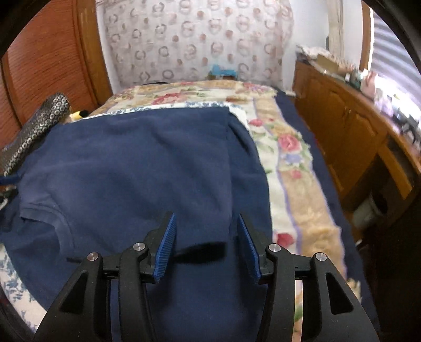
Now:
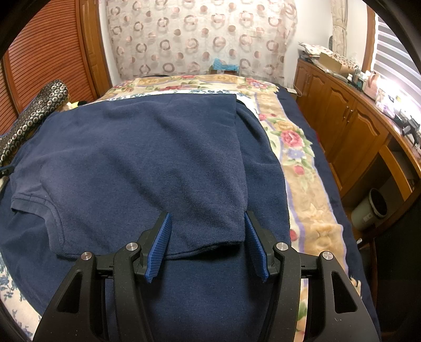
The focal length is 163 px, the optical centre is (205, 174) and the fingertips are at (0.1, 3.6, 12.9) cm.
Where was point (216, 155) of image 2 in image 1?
[206, 167]
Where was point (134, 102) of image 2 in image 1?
[133, 117]
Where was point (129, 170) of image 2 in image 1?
[129, 182]
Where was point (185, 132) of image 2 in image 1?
[179, 147]
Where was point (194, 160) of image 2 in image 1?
[186, 173]
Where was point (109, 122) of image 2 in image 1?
[110, 136]
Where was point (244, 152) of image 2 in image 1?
[233, 164]
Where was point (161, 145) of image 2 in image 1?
[158, 159]
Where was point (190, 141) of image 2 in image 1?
[184, 155]
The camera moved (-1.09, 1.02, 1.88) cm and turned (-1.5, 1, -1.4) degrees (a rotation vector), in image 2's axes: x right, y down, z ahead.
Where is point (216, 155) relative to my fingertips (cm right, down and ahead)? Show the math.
Same point in image 1: (206, 167)
Lens distortion: small
With the camera's turn undone = (206, 167) rotated by (1.5, -1, 1.4) degrees = (203, 163)
Parallax in x = 203 - 216 = -13 px
Pixels from centre = 203 - 205 = -2 px
Depth = (focal length · move right - pixels from centre · move ahead) / parallax = (163 · (-1.09) - (-2) · 1.88) / (-13) = (-177.67 - (-3.76)) / (-13) = -173.91 / (-13) = 13.4 cm
Right of the camera = (x - centre x) · depth / focal length = (216 - 205) · 13.4 / 163 = 0.9 cm
Down from the camera = (y - centre y) · depth / focal length = (155 - 174) · 13.4 / 163 = -1.6 cm
From the fingertips = (right, down, depth) - fingertips = (0.9, -1.6, 13.4) - (0.1, 3.6, 12.9) = (0.8, -5.2, 0.5) cm
Between the fingers? no
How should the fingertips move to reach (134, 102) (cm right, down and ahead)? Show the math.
Same point in image 1: (133, 117)
Lens distortion: too large to triangulate
Depth by eye ≈ 23.8 cm
Right of the camera ≈ -12.2 cm
Down from the camera ≈ -12.1 cm
From the fingertips = (right, down, depth) - fingertips = (-12.2, -12.1, 23.8) - (0.1, 3.6, 12.9) = (-12.3, -15.7, 10.9) cm
Between the fingers? no
